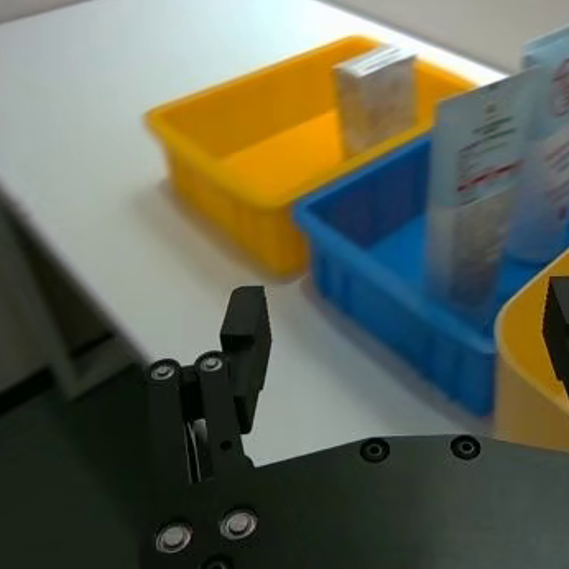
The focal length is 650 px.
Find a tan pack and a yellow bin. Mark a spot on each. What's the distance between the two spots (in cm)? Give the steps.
Tan pack: pixel (377, 91), depth ≈ 51.2 cm
Yellow bin: pixel (239, 152), depth ≈ 62.0 cm
Gap in the image plane ≈ 13.8 cm
Depth gap = 62.0 − 51.2 = 10.8 cm
Straight-line distance = √(gap in the image plane² + depth gap²) = √(13.8² + 10.8²) = 17.5 cm
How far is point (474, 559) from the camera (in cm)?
10.2
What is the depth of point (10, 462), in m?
1.125
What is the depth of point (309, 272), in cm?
50.1
